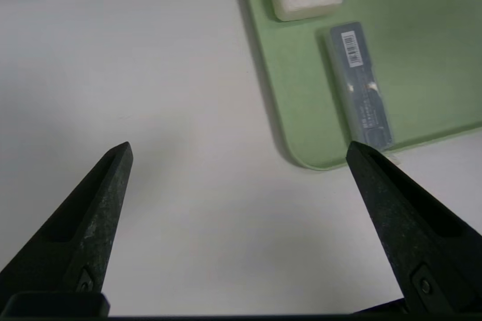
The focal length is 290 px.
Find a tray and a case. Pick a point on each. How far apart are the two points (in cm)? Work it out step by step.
Tray: pixel (306, 119), depth ~ 28.2 cm
Case: pixel (358, 84), depth ~ 27.1 cm
Gap in the image plane ~ 5.6 cm
Depth gap = 28.2 - 27.1 = 1.1 cm
Total distance = sqrt(gap in the image plane**2 + depth gap**2) = sqrt(5.6**2 + 1.1**2) = 5.7 cm
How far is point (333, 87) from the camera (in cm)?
28.5
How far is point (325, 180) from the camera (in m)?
0.28
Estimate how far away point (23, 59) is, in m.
0.27
